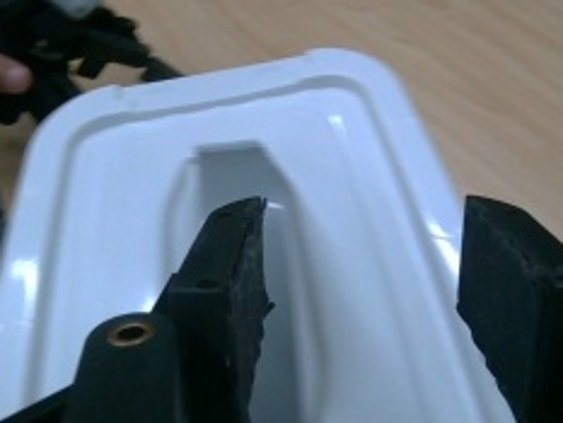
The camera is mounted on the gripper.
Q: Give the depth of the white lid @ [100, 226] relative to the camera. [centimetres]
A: Close to 30.8 cm.
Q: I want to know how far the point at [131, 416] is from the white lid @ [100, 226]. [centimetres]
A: About 26.7 cm, straight-line.
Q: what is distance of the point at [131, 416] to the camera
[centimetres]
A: Approximately 5.6 cm.
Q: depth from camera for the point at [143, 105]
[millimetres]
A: 339 mm, roughly.
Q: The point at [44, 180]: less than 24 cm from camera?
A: No.
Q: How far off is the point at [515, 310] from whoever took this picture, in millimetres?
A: Depth: 77 mm.
